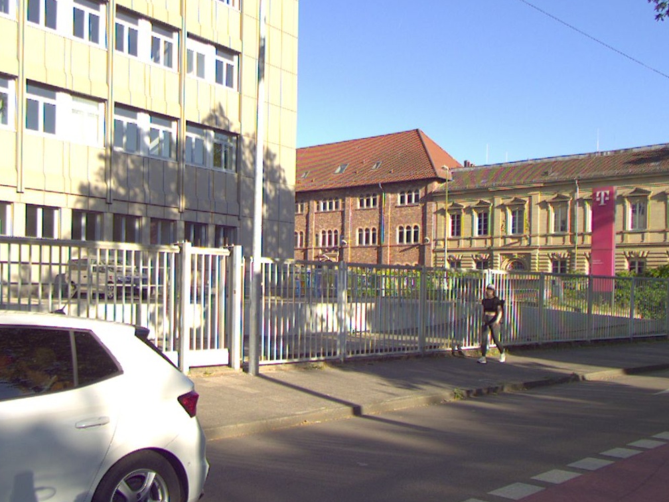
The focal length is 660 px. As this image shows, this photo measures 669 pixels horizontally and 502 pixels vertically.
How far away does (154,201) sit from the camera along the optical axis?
33089mm

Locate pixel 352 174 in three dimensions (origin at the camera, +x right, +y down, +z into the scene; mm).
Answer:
(1573, -7481, 68682)

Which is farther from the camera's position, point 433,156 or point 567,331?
point 433,156

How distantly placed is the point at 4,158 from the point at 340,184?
148 ft

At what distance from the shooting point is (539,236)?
5756 cm

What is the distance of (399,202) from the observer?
6518 centimetres

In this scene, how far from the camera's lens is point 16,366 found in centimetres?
379

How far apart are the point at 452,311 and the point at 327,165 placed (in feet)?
167

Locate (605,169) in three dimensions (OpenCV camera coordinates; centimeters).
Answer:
(2036, -586, 5487)

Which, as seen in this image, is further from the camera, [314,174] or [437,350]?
[314,174]

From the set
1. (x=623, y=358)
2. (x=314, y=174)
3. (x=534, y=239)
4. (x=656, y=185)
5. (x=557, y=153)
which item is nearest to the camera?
(x=623, y=358)

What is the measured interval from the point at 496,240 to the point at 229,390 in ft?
174

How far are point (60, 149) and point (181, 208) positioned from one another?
7.49m

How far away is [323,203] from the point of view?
70.5 meters

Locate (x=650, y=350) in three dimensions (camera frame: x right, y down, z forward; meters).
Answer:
(8.05, 2.53, 18.48)

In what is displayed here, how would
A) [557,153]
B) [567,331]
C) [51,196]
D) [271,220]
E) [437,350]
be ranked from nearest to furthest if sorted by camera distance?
[437,350] < [567,331] < [51,196] < [271,220] < [557,153]

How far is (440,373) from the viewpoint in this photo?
12.0 m

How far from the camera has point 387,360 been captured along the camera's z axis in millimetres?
13223

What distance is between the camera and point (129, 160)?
32.1 meters

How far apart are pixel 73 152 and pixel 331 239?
44045mm

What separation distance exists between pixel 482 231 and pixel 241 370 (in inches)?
2050

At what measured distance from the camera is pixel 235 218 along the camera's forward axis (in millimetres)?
38232
